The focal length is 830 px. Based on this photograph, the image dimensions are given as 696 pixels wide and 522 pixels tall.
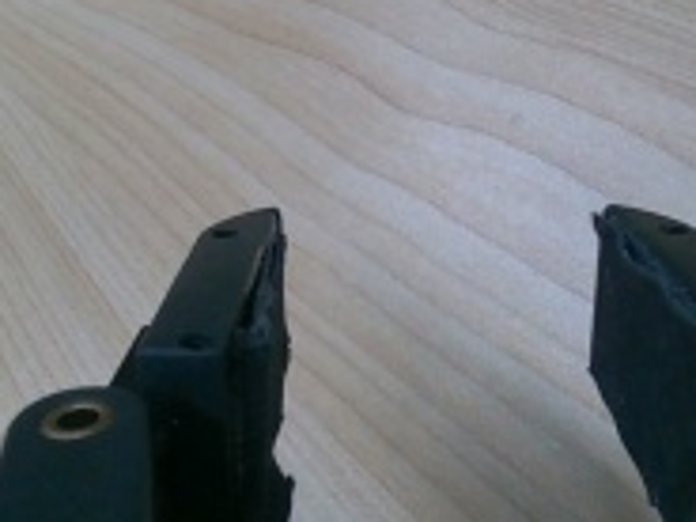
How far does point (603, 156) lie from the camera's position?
0.487ft

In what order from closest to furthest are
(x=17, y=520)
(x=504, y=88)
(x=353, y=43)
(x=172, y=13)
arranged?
1. (x=17, y=520)
2. (x=504, y=88)
3. (x=353, y=43)
4. (x=172, y=13)

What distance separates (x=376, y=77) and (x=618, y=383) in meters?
0.10

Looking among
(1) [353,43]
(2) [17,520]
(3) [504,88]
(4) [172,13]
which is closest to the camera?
(2) [17,520]

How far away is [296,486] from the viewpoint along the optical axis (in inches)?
5.25

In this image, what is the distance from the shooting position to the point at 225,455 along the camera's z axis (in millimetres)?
72

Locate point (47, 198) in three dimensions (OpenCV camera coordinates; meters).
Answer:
(-0.068, -0.014, 0.189)

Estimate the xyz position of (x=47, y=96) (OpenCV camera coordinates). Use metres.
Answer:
(-0.077, -0.042, 0.211)

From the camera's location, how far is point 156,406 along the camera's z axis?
0.07m

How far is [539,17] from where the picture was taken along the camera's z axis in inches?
6.76

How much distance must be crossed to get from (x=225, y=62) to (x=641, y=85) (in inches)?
3.79

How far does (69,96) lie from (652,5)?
0.14 meters

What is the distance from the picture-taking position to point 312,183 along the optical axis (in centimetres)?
16.7

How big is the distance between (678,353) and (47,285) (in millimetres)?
136

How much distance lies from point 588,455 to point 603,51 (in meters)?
0.08

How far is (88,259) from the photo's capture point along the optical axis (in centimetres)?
17.4

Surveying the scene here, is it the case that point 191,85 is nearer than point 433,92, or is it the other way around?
point 433,92

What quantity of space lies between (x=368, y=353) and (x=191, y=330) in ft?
0.23

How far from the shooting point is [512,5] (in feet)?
0.58

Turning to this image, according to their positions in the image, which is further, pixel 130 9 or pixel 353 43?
pixel 130 9

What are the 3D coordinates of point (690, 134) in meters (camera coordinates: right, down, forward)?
(0.062, -0.023, 0.145)

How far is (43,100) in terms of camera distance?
8.26 inches

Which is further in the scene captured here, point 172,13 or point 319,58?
point 172,13
